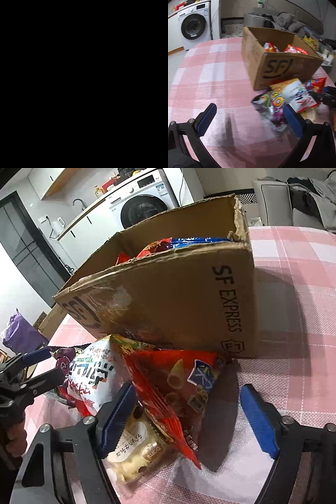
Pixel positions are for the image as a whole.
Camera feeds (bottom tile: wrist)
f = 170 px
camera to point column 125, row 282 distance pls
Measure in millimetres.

118 mm

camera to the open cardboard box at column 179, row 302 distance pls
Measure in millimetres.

118 mm

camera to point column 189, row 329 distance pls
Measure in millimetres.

142 mm

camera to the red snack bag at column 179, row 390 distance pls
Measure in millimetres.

121 mm

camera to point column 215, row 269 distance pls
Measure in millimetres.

86 mm

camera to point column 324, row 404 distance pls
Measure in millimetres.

91 mm

